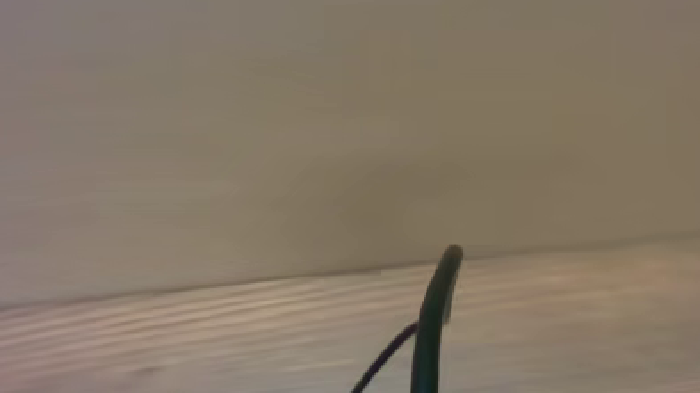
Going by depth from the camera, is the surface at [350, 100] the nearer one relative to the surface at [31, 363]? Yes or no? Yes
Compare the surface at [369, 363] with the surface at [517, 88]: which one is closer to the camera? The surface at [517, 88]
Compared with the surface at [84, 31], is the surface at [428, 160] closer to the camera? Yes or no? No
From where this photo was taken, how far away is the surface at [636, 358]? Roughly 41.1 cm
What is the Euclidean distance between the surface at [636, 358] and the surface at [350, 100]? Roughly 28.8 cm
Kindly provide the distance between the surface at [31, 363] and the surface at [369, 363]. Roughly 24.8 cm
